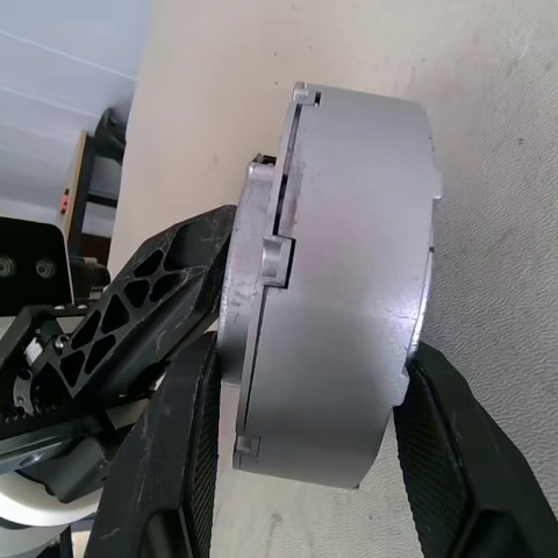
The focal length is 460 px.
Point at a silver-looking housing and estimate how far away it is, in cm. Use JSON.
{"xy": [330, 255], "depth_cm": 7.4}
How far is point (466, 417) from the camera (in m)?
0.07
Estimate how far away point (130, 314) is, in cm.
11.8
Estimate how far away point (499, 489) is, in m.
0.06
